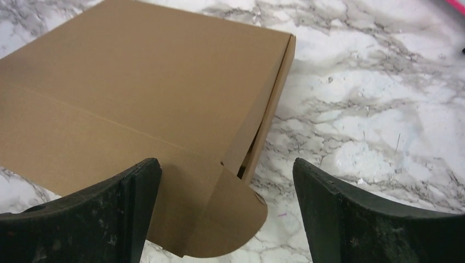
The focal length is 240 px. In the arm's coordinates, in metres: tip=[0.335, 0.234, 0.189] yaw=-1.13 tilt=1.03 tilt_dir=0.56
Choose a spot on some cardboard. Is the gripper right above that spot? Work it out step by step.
Cardboard: at (151, 80)
Spot straight below the gripper: (234, 163)
Offset right in the picture ≈ -0.076 m
Offset up in the picture ≈ 0.073 m
Picture right, in the arm's axes = (cos(yaw), sin(yaw)) = (cos(-1.13), sin(-1.13)) = (0.427, -0.904)
Picture up, in the arm's axes = (-sin(yaw), cos(yaw)) = (0.904, 0.427)
Move = offset right · picture right + offset up · picture up = -0.076 · (0.427, -0.904) + 0.073 · (0.904, 0.427) = (0.034, 0.100) m
New position = tip + move = (0.335, 0.234) + (0.034, 0.100) = (0.369, 0.334) m
Distance to move = √(0.034² + 0.100²) = 0.106 m
Lined up (within 0.02 m)? 0.106 ≥ 0.02, so no
